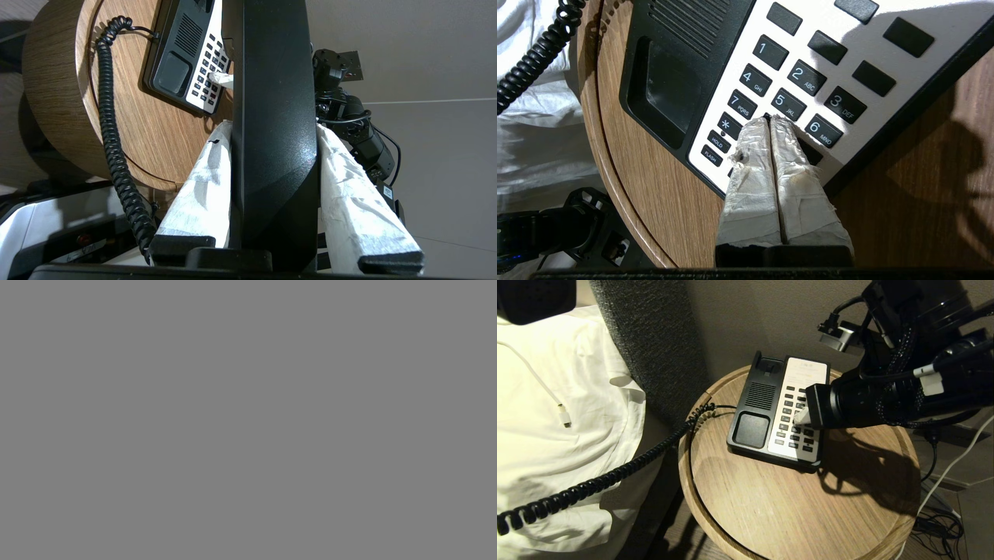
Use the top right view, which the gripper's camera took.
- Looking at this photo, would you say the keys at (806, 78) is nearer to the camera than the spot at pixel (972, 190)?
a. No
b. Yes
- b
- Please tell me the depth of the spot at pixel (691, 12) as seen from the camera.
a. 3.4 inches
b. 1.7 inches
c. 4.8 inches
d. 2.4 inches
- c
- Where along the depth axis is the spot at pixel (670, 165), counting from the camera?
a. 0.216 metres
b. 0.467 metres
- a
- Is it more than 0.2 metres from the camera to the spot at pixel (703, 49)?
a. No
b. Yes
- a
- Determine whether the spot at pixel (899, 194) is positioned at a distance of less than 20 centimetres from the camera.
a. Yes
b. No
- a
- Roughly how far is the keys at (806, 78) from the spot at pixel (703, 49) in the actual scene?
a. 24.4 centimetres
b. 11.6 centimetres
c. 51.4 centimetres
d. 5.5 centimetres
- d
